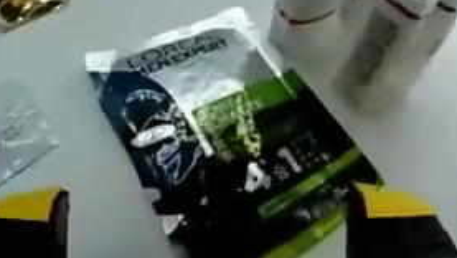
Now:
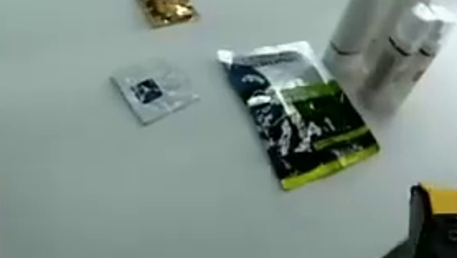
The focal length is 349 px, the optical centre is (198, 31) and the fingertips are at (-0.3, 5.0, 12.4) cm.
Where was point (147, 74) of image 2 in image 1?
out of view
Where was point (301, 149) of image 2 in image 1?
[234, 222]
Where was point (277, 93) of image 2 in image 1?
[188, 116]
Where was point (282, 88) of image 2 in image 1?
[197, 104]
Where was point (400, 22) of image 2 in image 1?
out of view
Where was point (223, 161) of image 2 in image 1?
out of view
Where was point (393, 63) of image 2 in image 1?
[395, 34]
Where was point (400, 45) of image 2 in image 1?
out of view
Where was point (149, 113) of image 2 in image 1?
out of view
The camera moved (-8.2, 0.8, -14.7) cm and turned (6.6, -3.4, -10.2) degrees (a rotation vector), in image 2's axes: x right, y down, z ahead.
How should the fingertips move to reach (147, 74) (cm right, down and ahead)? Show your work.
Match in image 1: out of view, so can't triangulate
Estimated depth ≈ 32.9 cm
Right of the camera = (x - centre x) · depth / focal length = (147 - 198) · 32.9 / 349 = -4.8 cm
Down from the camera = (y - centre y) · depth / focal length = (74 - 31) · 32.9 / 349 = 4.1 cm
From the fingertips = (right, down, depth) - fingertips = (-4.8, 4.1, 32.9) - (-0.3, 5.0, 12.4) = (-4.5, -0.9, 20.5) cm
Would closing now pinch that exact spot? no
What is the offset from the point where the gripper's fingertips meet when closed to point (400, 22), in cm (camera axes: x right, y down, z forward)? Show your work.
Match in image 1: out of view, so can't triangulate
Estimated depth ≈ 28.8 cm
Right of the camera ≈ 18.9 cm
Down from the camera ≈ -0.8 cm
From the fingertips = (right, down, depth) - fingertips = (18.9, -0.8, 28.8) - (-0.3, 5.0, 12.4) = (19.2, -5.8, 16.4) cm
Would closing now pinch that exact spot? no
